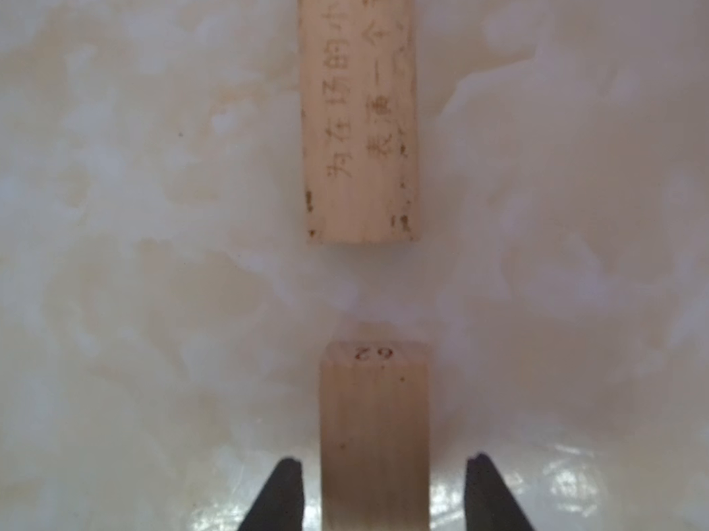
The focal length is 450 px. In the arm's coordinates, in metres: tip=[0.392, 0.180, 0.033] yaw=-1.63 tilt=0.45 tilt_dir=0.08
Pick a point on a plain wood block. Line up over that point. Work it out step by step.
Plain wood block: at (375, 403)
Spot straight below the gripper: (378, 479)
Error right in the image ≈ -0.001 m
Error up in the image ≈ 0.016 m
Image right, in the arm's axes = (cos(yaw), sin(yaw)) = (cos(-1.63), sin(-1.63)) = (-0.059, -0.998)
Image up, in the arm's axes = (-sin(yaw), cos(yaw)) = (0.998, -0.059)
Move = error right × image right + error up × image up = -0.001 × (-0.059, -0.998) + 0.016 × (0.998, -0.059) = (0.016, 0.000) m
Goal = tip + move = (0.392, 0.180) + (0.016, 0.000) = (0.408, 0.180) m
Length of the move = √(0.016² + 0.000²) = 0.016 m
Lined up to begin with (within 0.02 m)? 0.016 < 0.02, so yes
